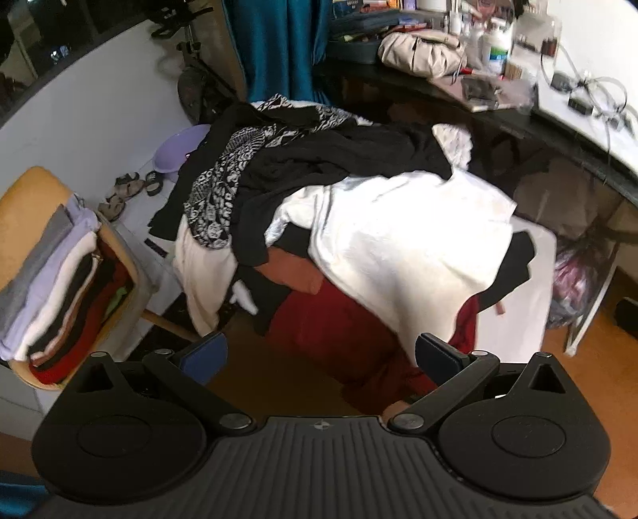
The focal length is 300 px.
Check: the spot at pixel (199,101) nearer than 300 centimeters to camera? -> yes
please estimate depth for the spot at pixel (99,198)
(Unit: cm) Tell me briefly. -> Roughly 160.5 centimeters.
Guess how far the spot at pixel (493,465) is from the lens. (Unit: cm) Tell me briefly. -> Around 4.0 centimeters.
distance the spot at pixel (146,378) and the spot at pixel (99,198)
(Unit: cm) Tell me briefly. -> Best guess: 219.4 centimeters.
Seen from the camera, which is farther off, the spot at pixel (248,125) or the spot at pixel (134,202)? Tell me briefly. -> Probably the spot at pixel (134,202).
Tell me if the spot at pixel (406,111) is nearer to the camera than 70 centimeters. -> no
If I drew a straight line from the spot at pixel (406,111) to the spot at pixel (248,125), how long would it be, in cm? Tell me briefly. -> roughly 74.5 centimeters
